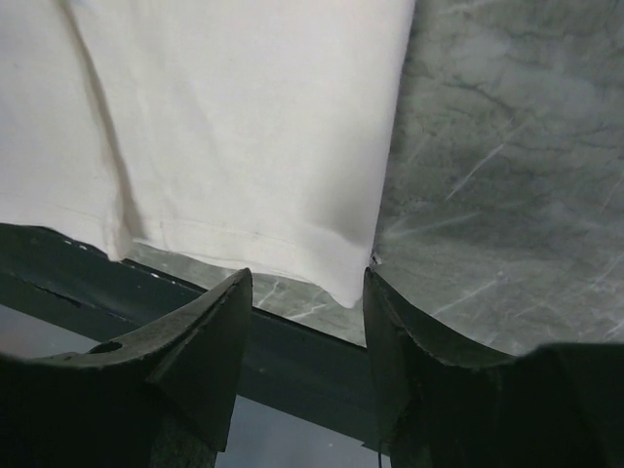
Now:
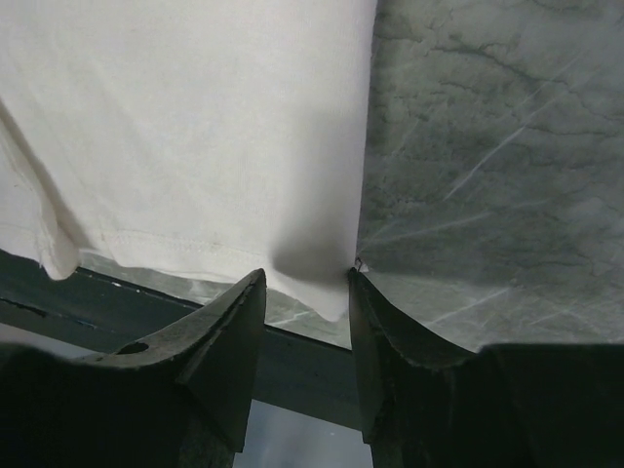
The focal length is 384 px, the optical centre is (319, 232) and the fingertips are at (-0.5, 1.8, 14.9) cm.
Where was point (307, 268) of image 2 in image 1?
[332, 258]
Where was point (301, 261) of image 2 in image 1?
[327, 252]
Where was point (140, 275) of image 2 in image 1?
[180, 266]
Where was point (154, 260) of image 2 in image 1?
[201, 247]
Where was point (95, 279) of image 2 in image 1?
[136, 269]
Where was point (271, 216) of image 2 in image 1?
[308, 210]
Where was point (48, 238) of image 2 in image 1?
[115, 222]
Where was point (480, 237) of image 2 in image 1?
[473, 233]
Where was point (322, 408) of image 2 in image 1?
[325, 411]
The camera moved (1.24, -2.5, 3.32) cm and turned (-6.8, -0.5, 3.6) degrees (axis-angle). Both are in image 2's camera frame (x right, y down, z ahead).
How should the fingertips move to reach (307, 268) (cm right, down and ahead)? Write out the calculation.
In image 1: (332, 258)
Lens distortion: small
With the camera's turn undone = (332, 258) rotated by (6.8, 0.5, -3.6) degrees = (336, 211)
Parallax in y = 211 - 268 = -57 px
Pixels from centre = 211 - 232 = -21 px
Depth = (focal length * move down - pixels from centre * move ahead) / parallax = (384 * (-2.5) - (-21) * 3.32) / (-57) = (-960 - (-69.72)) / (-57) = -890.28 / (-57) = 15.6 cm
Right of the camera = (x - centre x) * depth / focal length = (307 - 319) * 15.6 / 384 = -0.5 cm
Down from the camera = (y - centre y) * depth / focal length = (268 - 232) * 15.6 / 384 = 1.5 cm
From the fingertips = (right, down, depth) - fingertips = (-0.5, 1.5, 15.6) - (-0.5, 1.8, 14.9) = (0.0, -0.3, 0.7) cm
Between the fingers? maybe
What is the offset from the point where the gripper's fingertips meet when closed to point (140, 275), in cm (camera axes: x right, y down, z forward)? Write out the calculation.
In image 1: (180, 266)
Lens distortion: small
With the camera's turn undone = (180, 266) rotated by (6.8, 0.5, -3.6) degrees = (185, 229)
Parallax in y = 229 - 275 = -46 px
Pixels from centre = 229 - 232 = -3 px
Depth = (focal length * move down - pixels from centre * move ahead) / parallax = (384 * (-2.5) - (-3) * 3.32) / (-46) = (-960 - (-9.96)) / (-46) = -950.04 / (-46) = 20.7 cm
Right of the camera = (x - centre x) * depth / focal length = (140 - 319) * 20.7 / 384 = -9.6 cm
Down from the camera = (y - centre y) * depth / focal length = (275 - 232) * 20.7 / 384 = 2.3 cm
From the fingertips = (right, down, depth) - fingertips = (-9.6, 2.3, 20.7) - (-0.5, 1.8, 14.9) = (-9.1, 0.5, 5.8) cm
Between the fingers? no
